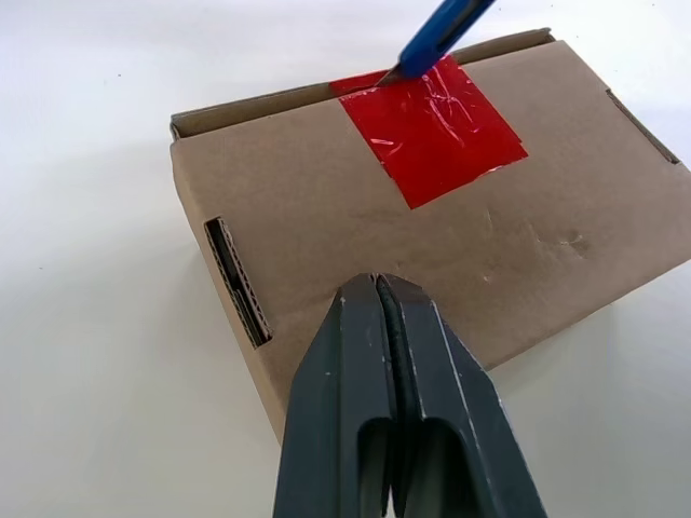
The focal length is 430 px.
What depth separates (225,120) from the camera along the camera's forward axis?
116mm

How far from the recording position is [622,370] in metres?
0.14

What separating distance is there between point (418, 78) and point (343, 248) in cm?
6.3

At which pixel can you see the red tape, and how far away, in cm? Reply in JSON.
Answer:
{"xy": [432, 134], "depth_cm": 12.5}

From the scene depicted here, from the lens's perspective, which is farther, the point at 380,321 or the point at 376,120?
the point at 376,120

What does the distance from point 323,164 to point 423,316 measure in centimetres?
5.7

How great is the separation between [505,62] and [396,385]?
0.12 m

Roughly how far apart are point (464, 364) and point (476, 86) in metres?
0.10

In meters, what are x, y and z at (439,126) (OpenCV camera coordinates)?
(0.028, -0.040, 0.126)

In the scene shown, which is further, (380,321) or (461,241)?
(461,241)

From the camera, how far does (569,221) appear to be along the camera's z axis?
11.9 centimetres

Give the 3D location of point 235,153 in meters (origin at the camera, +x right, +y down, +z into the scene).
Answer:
(-0.028, -0.028, 0.110)

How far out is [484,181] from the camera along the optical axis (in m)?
0.12

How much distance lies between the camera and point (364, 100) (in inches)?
4.90

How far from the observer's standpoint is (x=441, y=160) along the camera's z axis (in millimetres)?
121

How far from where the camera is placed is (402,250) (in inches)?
4.24

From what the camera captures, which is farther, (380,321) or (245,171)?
(245,171)

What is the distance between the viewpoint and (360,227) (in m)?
0.11
